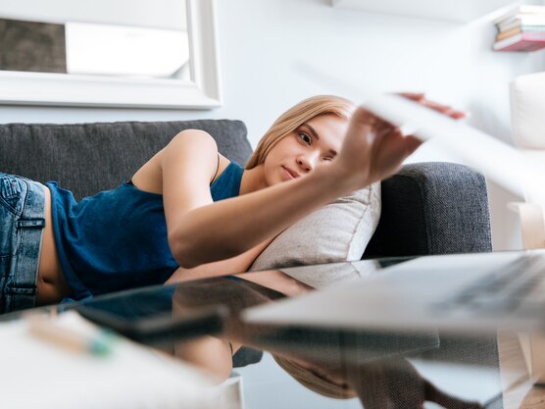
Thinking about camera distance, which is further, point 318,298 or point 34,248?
point 34,248

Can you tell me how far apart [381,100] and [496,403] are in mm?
364

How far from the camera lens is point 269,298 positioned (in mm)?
579

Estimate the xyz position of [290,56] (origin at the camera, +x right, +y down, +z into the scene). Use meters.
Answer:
(0.07, -0.60, 2.13)

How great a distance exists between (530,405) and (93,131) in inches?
50.8

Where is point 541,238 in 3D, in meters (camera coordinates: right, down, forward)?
(0.89, 0.11, 1.75)

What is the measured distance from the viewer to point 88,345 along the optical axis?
285mm

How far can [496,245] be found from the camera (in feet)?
8.11

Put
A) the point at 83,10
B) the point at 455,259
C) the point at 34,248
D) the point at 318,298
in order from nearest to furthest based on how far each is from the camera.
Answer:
the point at 318,298 → the point at 455,259 → the point at 34,248 → the point at 83,10

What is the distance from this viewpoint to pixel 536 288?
0.35 meters

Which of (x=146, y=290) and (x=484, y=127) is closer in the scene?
(x=146, y=290)

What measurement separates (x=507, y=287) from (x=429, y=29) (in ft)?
7.55

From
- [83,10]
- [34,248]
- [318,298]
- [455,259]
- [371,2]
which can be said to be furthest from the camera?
[371,2]

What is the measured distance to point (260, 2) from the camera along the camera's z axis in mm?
2058

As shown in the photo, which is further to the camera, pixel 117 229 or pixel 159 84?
pixel 159 84

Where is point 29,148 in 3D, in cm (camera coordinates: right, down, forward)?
(-67, -15, 145)

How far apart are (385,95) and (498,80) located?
92.3 inches

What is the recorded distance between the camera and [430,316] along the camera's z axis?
10.3 inches

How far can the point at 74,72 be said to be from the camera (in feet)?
5.71

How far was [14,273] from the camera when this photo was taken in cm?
105

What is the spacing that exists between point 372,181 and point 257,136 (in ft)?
4.83

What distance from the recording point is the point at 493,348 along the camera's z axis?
0.64 meters

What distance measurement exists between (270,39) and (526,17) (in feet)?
3.94
